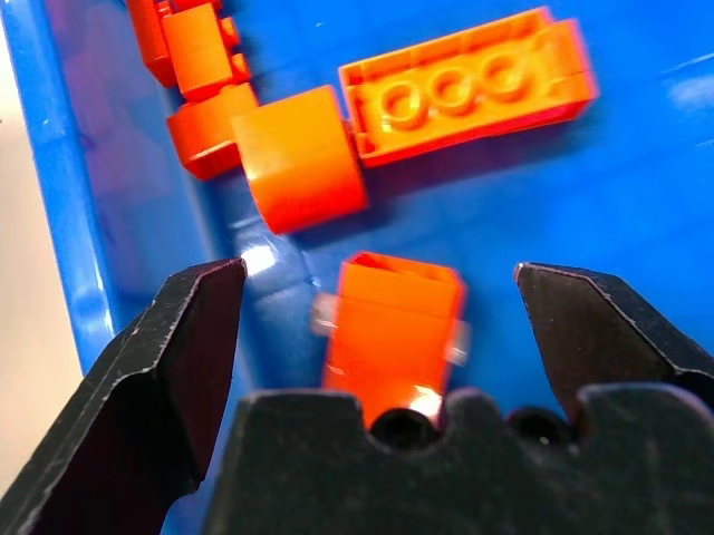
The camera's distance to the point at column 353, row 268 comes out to 4.4 inches.
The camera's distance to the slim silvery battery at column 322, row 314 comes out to 4.6 inches.
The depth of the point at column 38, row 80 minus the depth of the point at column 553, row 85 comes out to -0.9 inches.
